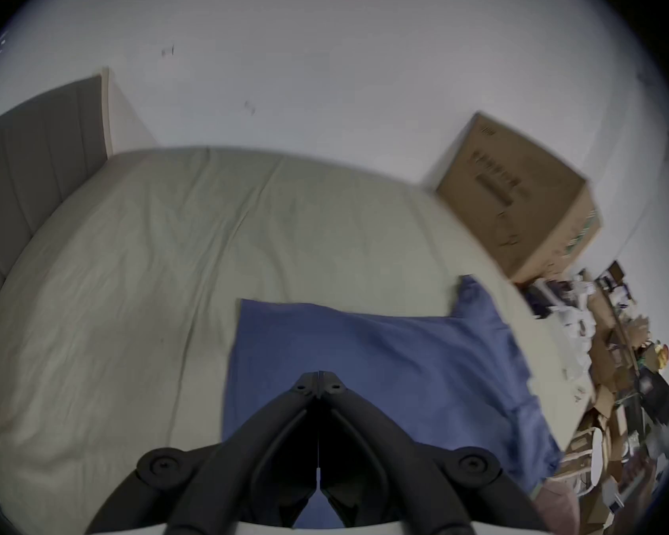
Relative to the point at <164, 375>, how far back does the shirt at <389, 359> sit? In cm, please. Number only.
Answer:
11.0
Measure the straight-line distance from the shirt at <389, 359> to the point at <362, 135>. In cm, please. Number only.
Answer:
83.2
Which is farther out, the point at <362, 135> or the point at <132, 266>?
Answer:
point at <362, 135>
